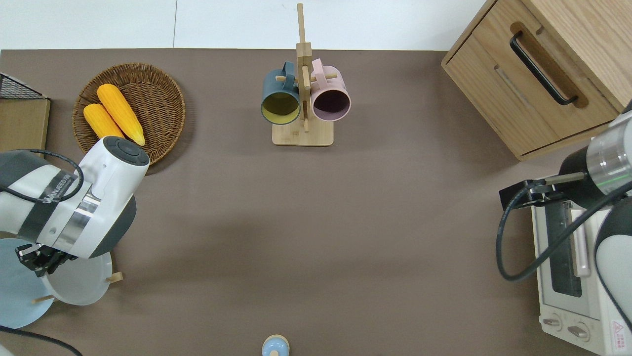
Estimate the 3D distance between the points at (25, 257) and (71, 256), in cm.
9.1
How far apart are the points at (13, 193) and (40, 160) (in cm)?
5.6
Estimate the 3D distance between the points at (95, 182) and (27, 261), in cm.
24.9
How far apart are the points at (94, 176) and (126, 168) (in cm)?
4.6
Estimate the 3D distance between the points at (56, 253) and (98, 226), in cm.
23.5
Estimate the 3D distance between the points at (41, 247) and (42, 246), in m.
0.005
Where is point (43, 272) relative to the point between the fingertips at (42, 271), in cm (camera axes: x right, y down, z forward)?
1.6, -0.3, -1.9
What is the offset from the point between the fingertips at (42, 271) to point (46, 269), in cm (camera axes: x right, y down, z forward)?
2.6, -1.1, -2.3
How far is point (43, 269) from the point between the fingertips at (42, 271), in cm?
4.4
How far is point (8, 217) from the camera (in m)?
0.403
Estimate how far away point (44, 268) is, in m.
0.626
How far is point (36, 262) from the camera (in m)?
0.601
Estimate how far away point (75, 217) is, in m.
0.434
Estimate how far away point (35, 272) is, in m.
0.636
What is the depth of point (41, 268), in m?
0.632
